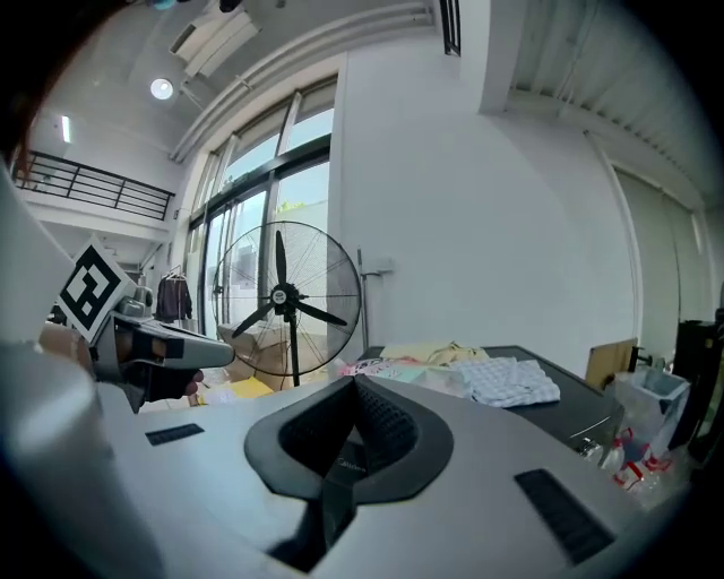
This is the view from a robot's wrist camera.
(1) Camera-to-point (363, 335) range (centimetres)? Leave out the unit.
Solution: 92.2
(2) What distance is point (242, 212) from the camera at (centimetres)? Leave out the unit.
Solution: 187.4
(3) Checking: how far is point (393, 173) from my camera right now (centimetres)? Leave out the unit.
Solution: 93.2
(4) the camera and point (482, 163) less than 30 cm apart? Yes or no?
Solution: No.
(5) I want to know how far point (291, 329) is from the camera. In centimetres, please. Leave out the unit.
Solution: 87.1
(6) How far back from the lens is point (371, 143) (centimetres)? Leave out the unit.
Solution: 98.1
(7) Looking at this photo, what's the depth of point (363, 175) (centimetres)? Leave out the unit.
Solution: 99.4
